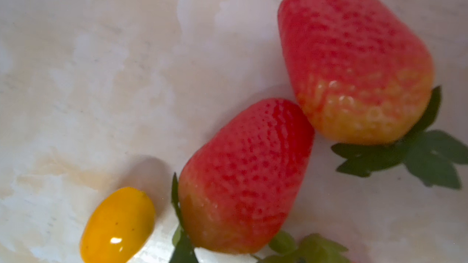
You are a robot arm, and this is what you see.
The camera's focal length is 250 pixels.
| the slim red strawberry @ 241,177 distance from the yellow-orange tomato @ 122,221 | 2 inches. |
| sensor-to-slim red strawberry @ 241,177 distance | 3 inches. |
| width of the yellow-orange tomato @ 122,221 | 1 inch. |
